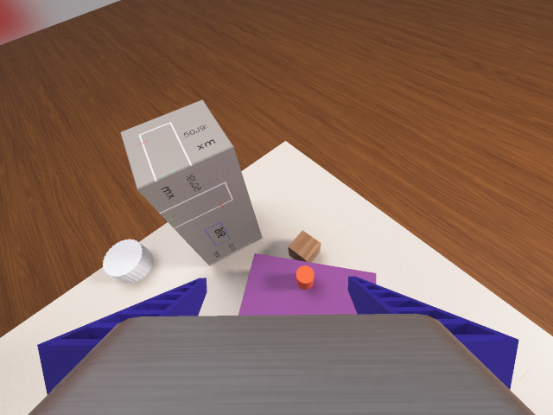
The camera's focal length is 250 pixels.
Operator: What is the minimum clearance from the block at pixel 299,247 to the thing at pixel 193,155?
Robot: 4.0 centimeters
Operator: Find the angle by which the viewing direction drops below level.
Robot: 58 deg
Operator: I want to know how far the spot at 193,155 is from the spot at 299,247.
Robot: 15.1 centimeters
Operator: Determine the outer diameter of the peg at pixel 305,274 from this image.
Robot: 1.5 centimeters
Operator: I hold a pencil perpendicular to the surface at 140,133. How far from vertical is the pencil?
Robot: 0 deg
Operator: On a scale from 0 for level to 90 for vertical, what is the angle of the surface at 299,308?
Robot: 0 deg
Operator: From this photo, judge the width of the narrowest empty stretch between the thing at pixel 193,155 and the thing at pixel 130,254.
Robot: 5.8 centimeters
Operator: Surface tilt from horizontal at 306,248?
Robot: 0 deg
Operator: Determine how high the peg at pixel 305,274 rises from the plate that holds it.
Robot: 2.1 centimeters
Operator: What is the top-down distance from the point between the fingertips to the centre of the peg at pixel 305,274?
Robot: 3.6 centimeters
